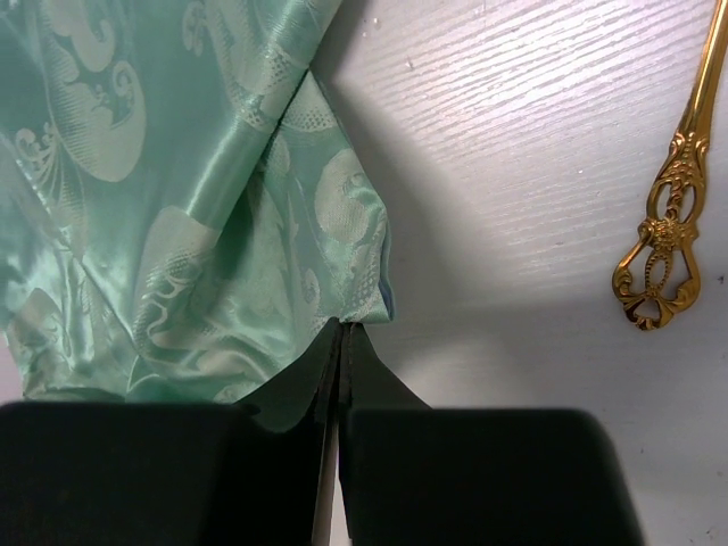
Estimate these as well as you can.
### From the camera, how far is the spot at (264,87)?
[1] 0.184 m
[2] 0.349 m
1

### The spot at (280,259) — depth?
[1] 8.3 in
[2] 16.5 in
1

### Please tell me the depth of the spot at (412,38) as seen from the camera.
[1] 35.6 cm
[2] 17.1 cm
2

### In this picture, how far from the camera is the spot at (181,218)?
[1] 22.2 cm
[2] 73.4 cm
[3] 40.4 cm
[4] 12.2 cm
1

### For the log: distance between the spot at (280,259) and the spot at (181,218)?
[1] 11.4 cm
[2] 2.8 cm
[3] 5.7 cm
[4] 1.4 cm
3

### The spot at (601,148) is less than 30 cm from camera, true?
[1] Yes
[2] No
1

